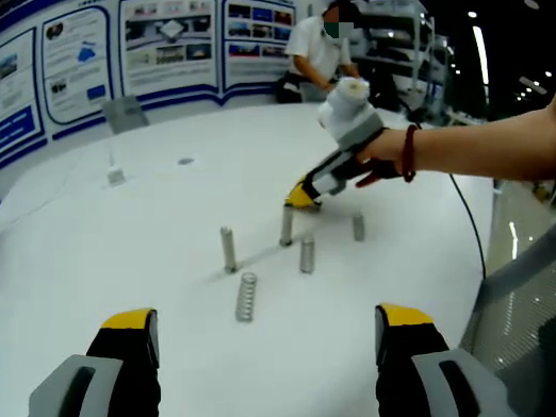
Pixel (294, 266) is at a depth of 25.7 centimetres.
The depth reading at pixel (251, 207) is 35.3 centimetres.
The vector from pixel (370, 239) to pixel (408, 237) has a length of 6.9 centimetres.
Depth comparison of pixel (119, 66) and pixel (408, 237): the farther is pixel (119, 66).
